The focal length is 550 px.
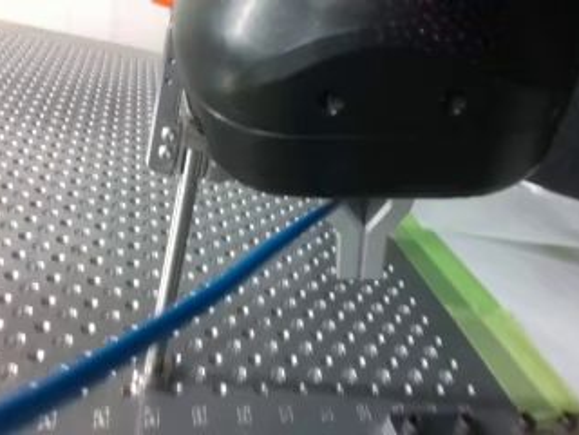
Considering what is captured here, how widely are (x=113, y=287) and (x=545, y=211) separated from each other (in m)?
0.535

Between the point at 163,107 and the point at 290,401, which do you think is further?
the point at 290,401

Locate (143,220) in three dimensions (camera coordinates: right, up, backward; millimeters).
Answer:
(-98, -2, -379)

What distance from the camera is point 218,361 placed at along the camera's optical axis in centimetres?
27.6

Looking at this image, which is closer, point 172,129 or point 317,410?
point 172,129

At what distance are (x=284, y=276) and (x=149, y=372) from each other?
0.125m

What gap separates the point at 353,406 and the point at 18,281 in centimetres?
18.3

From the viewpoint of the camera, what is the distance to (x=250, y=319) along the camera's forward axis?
0.308m

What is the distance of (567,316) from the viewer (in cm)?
40.7

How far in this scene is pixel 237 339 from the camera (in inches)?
11.46

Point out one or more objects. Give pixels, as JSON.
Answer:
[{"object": "blue cable", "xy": [156, 327]}]

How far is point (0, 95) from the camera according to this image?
517 millimetres

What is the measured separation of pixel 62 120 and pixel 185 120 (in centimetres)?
34.3

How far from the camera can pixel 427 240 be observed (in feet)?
1.524

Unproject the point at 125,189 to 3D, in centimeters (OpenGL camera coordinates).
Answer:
(-11.9, 2.0, -41.2)

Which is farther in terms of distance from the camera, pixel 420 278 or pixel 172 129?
pixel 420 278

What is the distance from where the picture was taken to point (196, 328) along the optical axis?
29.1cm

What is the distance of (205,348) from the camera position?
0.278 m
